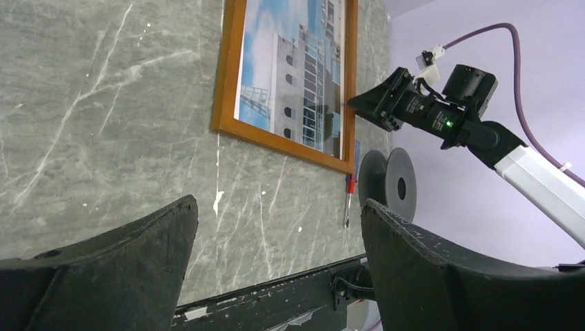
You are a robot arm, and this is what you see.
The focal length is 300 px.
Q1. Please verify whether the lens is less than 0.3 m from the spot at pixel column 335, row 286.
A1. nope

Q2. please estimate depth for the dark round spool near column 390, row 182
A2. Approximately 0.662 m.

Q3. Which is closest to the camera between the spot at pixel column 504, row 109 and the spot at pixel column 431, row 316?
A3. Should be the spot at pixel column 431, row 316.

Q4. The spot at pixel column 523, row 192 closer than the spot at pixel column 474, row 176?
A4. yep

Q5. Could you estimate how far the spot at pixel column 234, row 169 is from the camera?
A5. Roughly 0.417 m.

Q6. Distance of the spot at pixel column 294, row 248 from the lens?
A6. 0.501 m.

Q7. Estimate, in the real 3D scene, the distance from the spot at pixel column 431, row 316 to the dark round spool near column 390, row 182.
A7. Straight line: 0.615 m.

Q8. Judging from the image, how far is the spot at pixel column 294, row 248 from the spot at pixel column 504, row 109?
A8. Best guess: 0.640 m.

